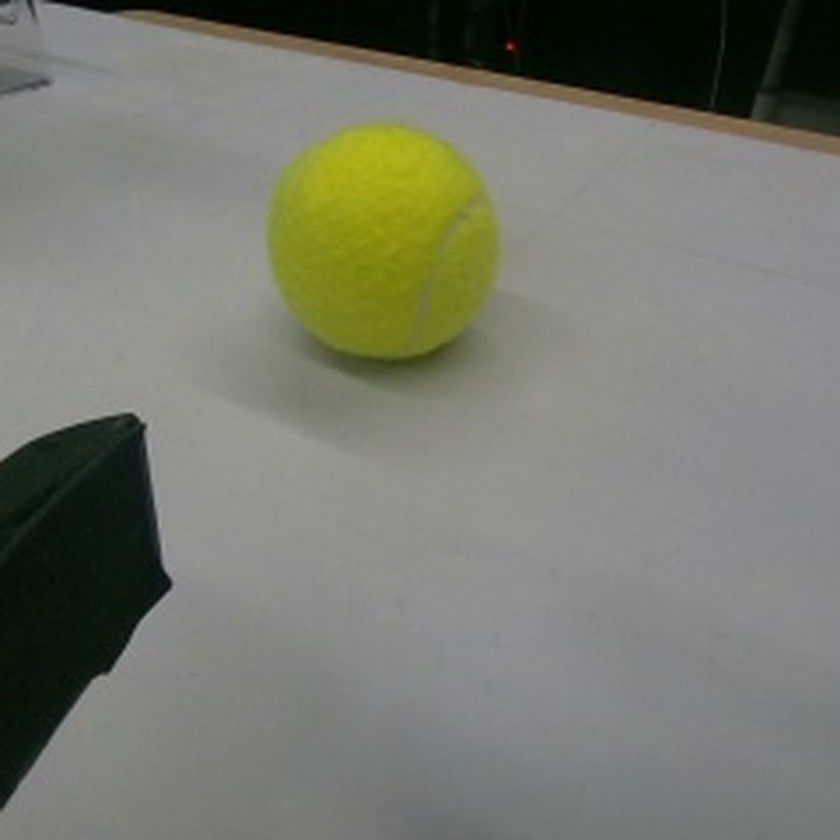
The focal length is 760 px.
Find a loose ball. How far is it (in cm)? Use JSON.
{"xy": [383, 239], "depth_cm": 19.2}
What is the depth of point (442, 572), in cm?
17.3
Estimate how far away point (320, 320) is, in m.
0.209
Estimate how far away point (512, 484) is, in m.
0.196
